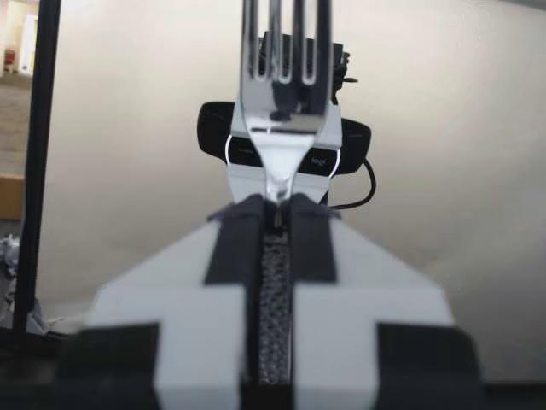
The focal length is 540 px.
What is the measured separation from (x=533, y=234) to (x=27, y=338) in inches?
28.13

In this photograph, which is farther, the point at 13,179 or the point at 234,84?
the point at 13,179

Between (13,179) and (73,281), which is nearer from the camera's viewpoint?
(73,281)

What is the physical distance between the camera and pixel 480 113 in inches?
28.85

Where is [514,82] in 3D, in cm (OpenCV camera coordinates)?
(32.7, -17.4, 72.5)

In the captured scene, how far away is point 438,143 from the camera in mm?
740

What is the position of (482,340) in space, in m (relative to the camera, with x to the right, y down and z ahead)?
(0.316, 0.190, 0.809)

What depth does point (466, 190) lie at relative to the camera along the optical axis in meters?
0.76

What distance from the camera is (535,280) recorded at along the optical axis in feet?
2.58

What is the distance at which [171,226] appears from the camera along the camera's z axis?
0.75 m

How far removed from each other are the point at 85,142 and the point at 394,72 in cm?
41.7

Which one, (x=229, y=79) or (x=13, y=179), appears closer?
(x=229, y=79)

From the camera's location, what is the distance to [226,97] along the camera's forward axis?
708mm

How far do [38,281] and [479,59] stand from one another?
2.186ft

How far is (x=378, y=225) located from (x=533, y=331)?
289mm

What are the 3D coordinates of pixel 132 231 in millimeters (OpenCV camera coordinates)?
(-190, 25, 748)

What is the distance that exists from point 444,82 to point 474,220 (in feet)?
0.65

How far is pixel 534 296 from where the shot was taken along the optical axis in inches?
31.24

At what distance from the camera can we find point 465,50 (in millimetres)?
712

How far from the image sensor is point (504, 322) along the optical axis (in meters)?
0.80

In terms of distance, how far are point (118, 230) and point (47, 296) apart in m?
0.14
